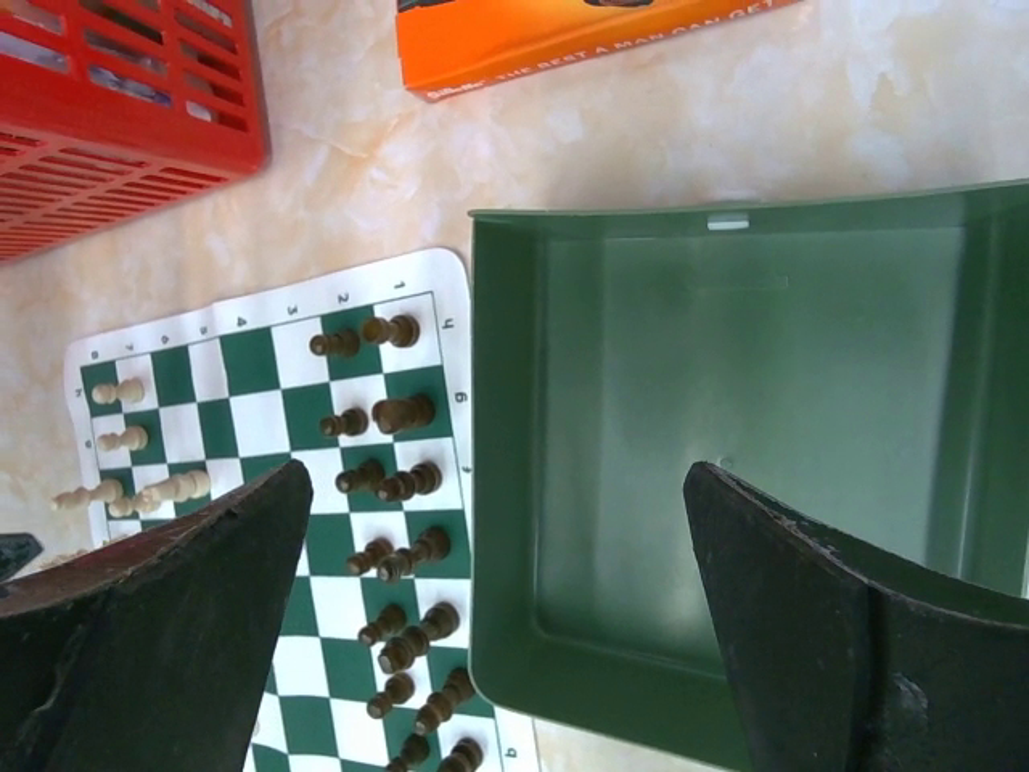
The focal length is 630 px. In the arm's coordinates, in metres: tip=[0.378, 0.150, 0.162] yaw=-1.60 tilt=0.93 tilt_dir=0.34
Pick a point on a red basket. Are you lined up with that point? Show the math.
Red basket: pixel (134, 108)
Where the gripper would land, going straight down: (643, 429)
Offset right in the picture ~ -0.202 m
Offset up in the picture ~ 0.139 m
Picture right, in the arm's axes = (cos(yaw), sin(yaw)) = (cos(-1.60), sin(-1.60)) = (-0.029, -1.000)
Picture up, in the arm's axes = (-sin(yaw), cos(yaw)) = (1.000, -0.029)
Move = offset right * picture right + offset up * picture up = -0.202 * (-0.029, -1.000) + 0.139 * (1.000, -0.029) = (0.145, 0.198) m
New position = tip + move = (0.378, 0.150) + (0.145, 0.198) = (0.523, 0.348) m
Length of the move = sqrt(0.145**2 + 0.198**2) = 0.245 m
Lined up (within 0.02 m)? 0.245 >= 0.02, so no
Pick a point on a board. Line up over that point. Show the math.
Board: pixel (237, 398)
Where the gripper would land, going straight down: (643, 429)
Offset right in the picture ~ -0.247 m
Offset up in the picture ~ 0.009 m
Picture right, in the arm's axes = (cos(yaw), sin(yaw)) = (cos(-1.60), sin(-1.60)) = (-0.029, -1.000)
Picture up, in the arm's axes = (-sin(yaw), cos(yaw)) = (1.000, -0.029)
Move = offset right * picture right + offset up * picture up = -0.247 * (-0.029, -1.000) + 0.009 * (1.000, -0.029) = (0.016, 0.247) m
New position = tip + move = (0.378, 0.150) + (0.016, 0.247) = (0.394, 0.397) m
Length of the move = sqrt(0.016**2 + 0.247**2) = 0.248 m
Lined up already (within 0.02 m)? 0.248 >= 0.02, so no
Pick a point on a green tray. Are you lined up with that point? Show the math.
Green tray: pixel (824, 349)
Where the gripper would land, going straight down: (643, 429)
Offset right in the picture ~ 0.072 m
Offset up in the picture ~ 0.035 m
Picture right, in the arm's axes = (cos(yaw), sin(yaw)) = (cos(-1.60), sin(-1.60)) = (-0.029, -1.000)
Picture up, in the arm's axes = (-sin(yaw), cos(yaw)) = (1.000, -0.029)
Move = offset right * picture right + offset up * picture up = 0.072 * (-0.029, -1.000) + 0.035 * (1.000, -0.029) = (0.033, -0.073) m
New position = tip + move = (0.378, 0.150) + (0.033, -0.073) = (0.411, 0.077) m
Length of the move = sqrt(0.033**2 + (-0.073)**2) = 0.080 m
Lined up (within 0.02 m)? 0.080 >= 0.02, so no
